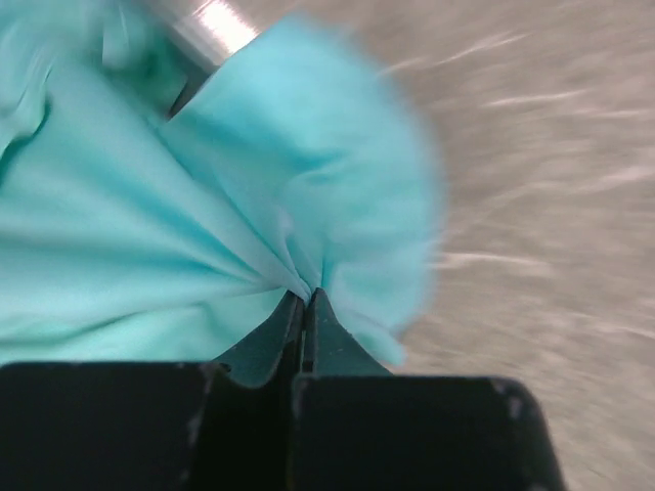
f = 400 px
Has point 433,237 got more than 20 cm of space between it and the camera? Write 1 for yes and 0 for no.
1

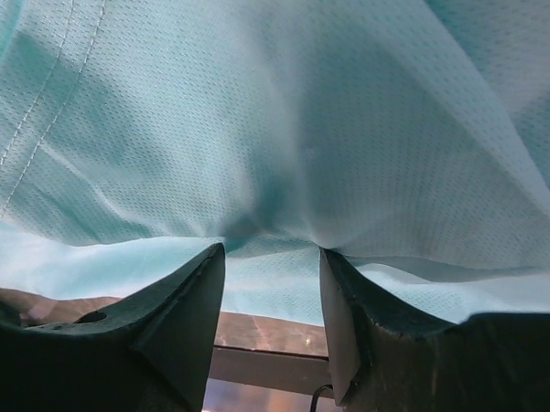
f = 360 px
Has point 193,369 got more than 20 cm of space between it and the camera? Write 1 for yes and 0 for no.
0

